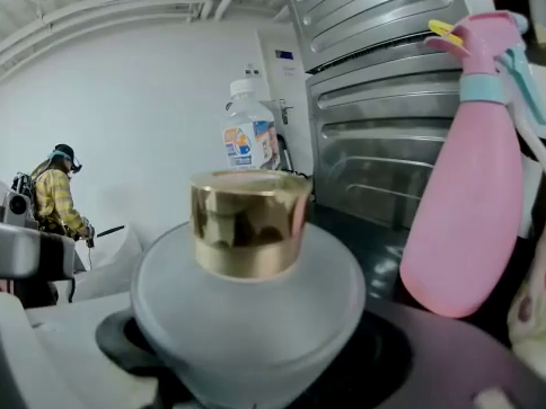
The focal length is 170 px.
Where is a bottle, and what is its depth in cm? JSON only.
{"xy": [249, 127], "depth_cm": 19.8}
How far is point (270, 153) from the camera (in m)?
0.221
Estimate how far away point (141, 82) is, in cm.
135.6
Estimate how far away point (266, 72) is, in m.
1.881
